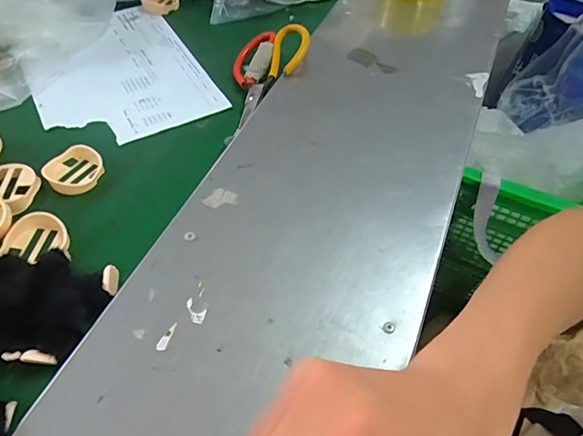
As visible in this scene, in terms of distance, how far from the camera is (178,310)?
0.357m

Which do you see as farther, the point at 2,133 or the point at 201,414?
the point at 2,133

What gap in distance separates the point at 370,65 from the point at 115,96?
324 millimetres

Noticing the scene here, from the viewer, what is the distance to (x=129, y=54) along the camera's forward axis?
60.6 centimetres

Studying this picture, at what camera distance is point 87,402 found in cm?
31.2

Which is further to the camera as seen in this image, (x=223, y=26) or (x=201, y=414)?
(x=223, y=26)

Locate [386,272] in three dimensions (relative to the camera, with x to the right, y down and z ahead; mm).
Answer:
(82, 48, 380)

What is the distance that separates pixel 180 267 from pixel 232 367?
10.1 cm

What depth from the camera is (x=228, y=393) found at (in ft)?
1.043

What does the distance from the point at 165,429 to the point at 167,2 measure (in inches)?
24.60

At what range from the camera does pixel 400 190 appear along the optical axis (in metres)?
0.444

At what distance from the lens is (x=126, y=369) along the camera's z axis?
32.7 cm

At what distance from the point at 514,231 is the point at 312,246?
0.518 m

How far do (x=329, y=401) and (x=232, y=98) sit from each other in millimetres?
461

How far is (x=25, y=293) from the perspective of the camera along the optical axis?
0.354 metres

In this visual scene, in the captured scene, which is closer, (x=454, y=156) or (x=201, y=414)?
(x=201, y=414)

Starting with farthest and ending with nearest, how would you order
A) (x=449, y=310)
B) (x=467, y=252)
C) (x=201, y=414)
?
(x=449, y=310), (x=467, y=252), (x=201, y=414)

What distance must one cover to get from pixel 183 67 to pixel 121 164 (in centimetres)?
18.7

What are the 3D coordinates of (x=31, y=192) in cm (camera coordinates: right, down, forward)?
(-25.8, -2.6, 43.6)

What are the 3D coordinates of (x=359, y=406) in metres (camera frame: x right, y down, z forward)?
(0.024, 0.066, 0.154)

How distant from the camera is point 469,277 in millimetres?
882

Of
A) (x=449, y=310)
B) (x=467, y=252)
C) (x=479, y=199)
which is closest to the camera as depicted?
(x=479, y=199)

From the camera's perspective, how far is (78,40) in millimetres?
603
